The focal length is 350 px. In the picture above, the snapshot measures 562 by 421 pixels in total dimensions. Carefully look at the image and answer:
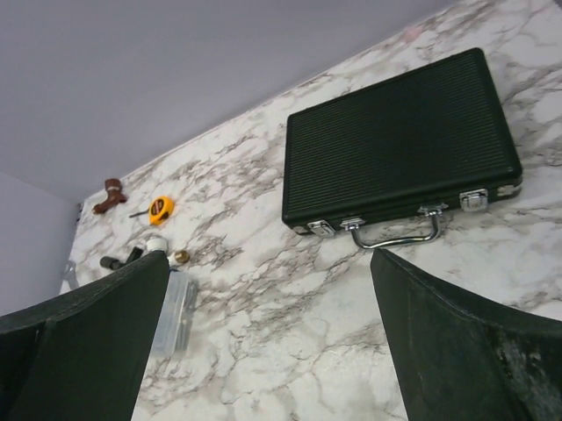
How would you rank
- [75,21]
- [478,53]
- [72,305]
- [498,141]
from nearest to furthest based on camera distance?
[72,305] → [498,141] → [478,53] → [75,21]

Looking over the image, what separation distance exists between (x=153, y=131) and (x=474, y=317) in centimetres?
82.7

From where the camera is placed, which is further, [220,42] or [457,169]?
[220,42]

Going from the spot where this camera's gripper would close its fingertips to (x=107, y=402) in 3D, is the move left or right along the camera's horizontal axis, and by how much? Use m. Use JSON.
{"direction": "left", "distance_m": 0.044}

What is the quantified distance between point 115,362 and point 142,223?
28.74 inches

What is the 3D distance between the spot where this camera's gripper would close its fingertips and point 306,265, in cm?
37.4

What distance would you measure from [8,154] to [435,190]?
0.945 meters

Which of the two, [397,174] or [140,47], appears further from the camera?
[140,47]

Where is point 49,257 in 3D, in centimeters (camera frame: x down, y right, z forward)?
(11.9, -61.7, 90.0)

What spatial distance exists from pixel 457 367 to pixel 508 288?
0.367 meters

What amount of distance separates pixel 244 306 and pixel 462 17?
59.1cm

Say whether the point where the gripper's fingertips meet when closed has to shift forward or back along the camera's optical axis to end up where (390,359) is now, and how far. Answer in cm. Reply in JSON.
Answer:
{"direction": "forward", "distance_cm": 25.4}

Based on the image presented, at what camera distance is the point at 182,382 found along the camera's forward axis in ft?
1.769

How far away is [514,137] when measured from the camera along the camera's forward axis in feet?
1.439

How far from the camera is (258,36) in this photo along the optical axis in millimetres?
620

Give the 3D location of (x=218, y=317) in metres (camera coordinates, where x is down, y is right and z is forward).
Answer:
(0.171, -0.105, 0.558)

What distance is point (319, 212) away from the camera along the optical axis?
0.467m

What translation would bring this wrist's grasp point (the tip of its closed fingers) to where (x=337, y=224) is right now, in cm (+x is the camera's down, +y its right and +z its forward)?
(-0.3, 8.1, 33.0)

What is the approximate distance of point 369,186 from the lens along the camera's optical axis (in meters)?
0.444

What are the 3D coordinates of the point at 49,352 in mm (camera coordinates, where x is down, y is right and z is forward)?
(30, -50, 73)

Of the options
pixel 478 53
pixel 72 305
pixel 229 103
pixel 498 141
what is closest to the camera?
pixel 72 305

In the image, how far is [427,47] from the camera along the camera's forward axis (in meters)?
0.576

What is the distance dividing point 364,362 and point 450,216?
0.213 meters

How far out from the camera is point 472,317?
0.074m

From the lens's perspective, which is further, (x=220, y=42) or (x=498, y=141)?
(x=220, y=42)

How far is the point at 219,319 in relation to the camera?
55.5 centimetres

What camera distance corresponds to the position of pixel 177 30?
23.53 inches
